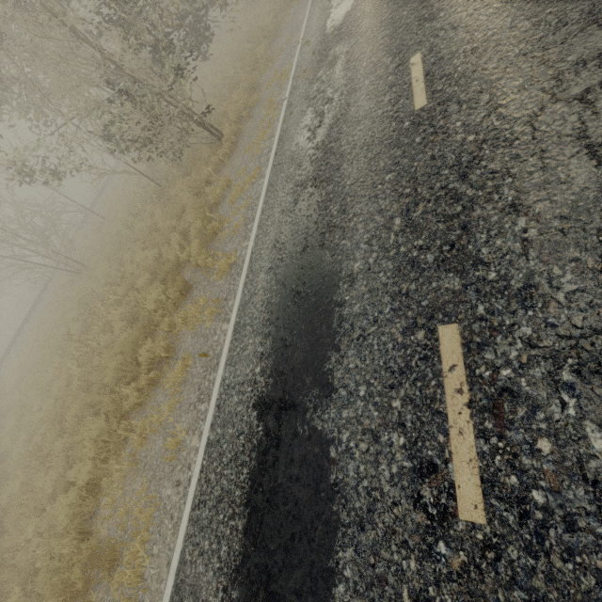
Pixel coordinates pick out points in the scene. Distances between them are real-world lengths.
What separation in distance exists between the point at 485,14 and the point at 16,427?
59.9 feet

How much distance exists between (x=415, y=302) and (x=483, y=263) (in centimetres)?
71

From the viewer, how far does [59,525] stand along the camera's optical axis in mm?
6258

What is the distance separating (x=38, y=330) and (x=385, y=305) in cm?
2515

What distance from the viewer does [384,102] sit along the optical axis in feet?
16.8

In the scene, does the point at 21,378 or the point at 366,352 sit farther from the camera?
the point at 21,378

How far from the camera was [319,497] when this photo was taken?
114 inches

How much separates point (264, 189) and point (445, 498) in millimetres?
6516

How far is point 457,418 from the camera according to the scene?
2.43 metres

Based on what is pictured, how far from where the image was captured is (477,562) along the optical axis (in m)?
2.00

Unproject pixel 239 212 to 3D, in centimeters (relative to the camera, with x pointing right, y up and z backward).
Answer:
(-159, 229, -777)

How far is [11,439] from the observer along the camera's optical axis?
1177cm

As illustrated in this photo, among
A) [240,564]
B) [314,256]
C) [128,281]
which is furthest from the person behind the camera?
[128,281]

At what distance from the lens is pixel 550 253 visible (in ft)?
8.25

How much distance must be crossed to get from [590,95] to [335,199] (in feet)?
9.75

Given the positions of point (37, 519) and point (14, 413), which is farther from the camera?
point (14, 413)

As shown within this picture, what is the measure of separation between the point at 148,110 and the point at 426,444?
38.5 feet

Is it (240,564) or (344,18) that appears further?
(344,18)

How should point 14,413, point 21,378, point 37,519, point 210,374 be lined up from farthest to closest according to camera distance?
point 21,378
point 14,413
point 37,519
point 210,374

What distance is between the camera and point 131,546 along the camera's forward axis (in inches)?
179

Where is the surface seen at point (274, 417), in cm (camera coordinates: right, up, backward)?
(-33, -144, -373)

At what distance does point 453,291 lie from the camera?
9.52 ft
